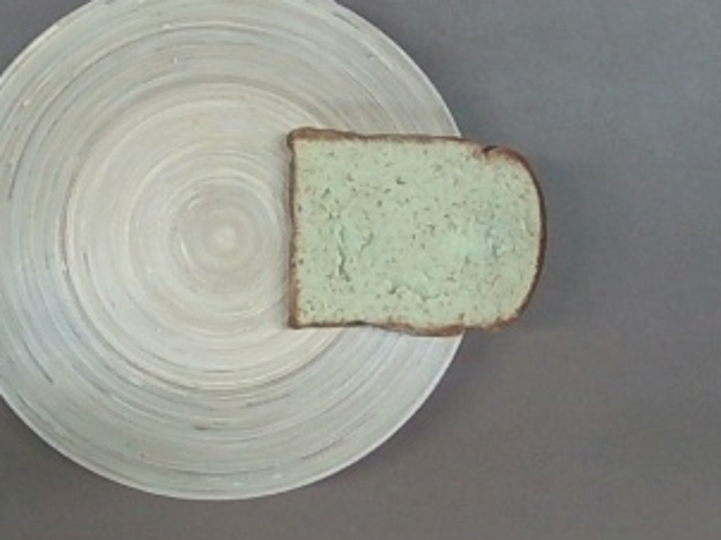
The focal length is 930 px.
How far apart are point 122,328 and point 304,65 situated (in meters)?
0.188

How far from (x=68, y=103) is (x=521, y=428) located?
334 mm

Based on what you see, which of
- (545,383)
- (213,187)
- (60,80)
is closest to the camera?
(60,80)

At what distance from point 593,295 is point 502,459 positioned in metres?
0.116

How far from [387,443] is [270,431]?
77mm

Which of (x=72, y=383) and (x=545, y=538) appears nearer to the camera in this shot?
(x=72, y=383)

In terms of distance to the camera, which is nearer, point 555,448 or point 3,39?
point 3,39

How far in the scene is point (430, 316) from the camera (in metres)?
0.517

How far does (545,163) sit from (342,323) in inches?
6.19

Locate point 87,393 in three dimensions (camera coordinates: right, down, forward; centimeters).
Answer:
(-16.1, 7.2, 53.8)

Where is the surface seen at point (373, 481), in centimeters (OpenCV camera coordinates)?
(0.7, 13.1, 58.2)

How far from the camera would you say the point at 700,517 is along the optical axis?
1.950 feet

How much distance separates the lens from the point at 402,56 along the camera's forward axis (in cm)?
51.1

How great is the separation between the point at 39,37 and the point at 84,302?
16.1 centimetres

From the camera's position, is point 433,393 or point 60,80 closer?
point 60,80

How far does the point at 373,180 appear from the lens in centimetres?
51.4

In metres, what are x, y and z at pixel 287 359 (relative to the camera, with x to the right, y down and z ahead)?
(-0.044, 0.053, 0.555)

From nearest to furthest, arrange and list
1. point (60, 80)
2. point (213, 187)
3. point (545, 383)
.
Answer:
point (60, 80) < point (213, 187) < point (545, 383)

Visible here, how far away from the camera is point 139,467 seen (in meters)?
0.539

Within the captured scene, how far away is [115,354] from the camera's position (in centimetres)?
54.5

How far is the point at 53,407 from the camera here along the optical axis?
532 millimetres

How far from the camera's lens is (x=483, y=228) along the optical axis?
503 mm

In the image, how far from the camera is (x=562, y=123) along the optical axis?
1.835 feet
